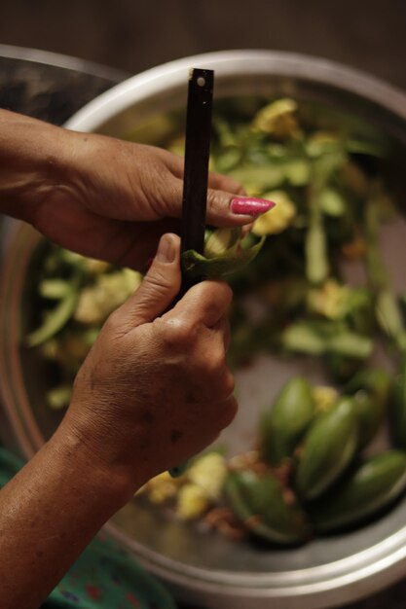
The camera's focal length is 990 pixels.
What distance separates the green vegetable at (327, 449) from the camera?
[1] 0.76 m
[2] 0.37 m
[1] 0.76 m
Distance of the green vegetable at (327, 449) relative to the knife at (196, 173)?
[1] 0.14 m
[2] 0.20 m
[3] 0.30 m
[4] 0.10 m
[3] 0.30 m
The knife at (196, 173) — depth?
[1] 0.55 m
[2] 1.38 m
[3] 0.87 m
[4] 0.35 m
[1] 0.55 m
